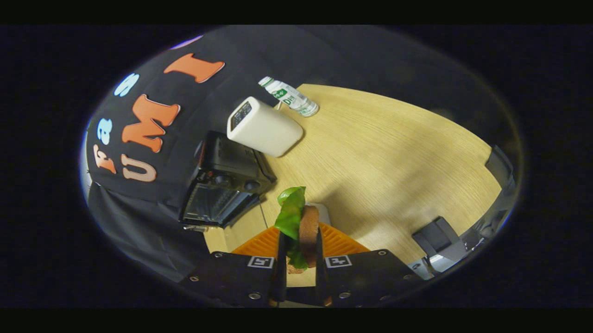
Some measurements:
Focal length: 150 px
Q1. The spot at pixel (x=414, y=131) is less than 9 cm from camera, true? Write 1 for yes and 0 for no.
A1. 0

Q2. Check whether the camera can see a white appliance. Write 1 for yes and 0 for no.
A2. 1

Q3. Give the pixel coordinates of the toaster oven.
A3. (x=222, y=185)

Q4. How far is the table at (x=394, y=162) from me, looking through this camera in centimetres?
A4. 21.1 cm

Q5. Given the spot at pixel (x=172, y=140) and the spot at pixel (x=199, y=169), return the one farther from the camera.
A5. the spot at pixel (x=172, y=140)

